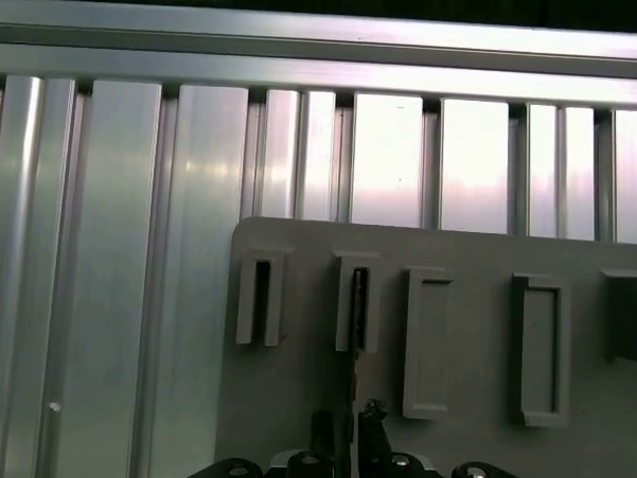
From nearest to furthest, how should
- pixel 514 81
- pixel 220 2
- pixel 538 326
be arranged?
pixel 538 326 < pixel 514 81 < pixel 220 2

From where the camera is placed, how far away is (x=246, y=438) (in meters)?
0.173

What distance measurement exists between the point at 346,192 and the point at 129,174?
9.5cm

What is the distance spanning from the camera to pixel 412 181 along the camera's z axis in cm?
18.8

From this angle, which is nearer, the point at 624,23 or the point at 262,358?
the point at 262,358

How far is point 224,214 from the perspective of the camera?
0.598 ft

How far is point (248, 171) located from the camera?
18.6 centimetres

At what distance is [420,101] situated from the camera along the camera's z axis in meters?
0.190

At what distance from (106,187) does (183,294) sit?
0.191 ft

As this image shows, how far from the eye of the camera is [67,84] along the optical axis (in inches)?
7.21

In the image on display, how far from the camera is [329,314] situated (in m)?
0.176

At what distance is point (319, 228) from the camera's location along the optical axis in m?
0.179

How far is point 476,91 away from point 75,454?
0.237 m

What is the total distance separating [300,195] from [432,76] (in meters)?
0.081

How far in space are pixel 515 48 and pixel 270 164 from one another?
12.4cm

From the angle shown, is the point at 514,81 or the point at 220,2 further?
the point at 220,2

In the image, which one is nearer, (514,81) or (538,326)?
(538,326)

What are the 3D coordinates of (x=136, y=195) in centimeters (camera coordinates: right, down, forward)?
(-8.0, -1.9, 18.1)

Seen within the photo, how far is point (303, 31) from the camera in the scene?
188 millimetres

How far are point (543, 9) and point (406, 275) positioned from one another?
1173 millimetres

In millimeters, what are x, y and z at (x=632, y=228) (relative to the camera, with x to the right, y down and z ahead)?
(141, -5, 190)

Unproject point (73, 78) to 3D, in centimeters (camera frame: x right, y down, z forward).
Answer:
(-11.0, -7.2, 18.4)

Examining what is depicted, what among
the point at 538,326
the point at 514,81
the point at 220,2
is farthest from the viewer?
the point at 220,2
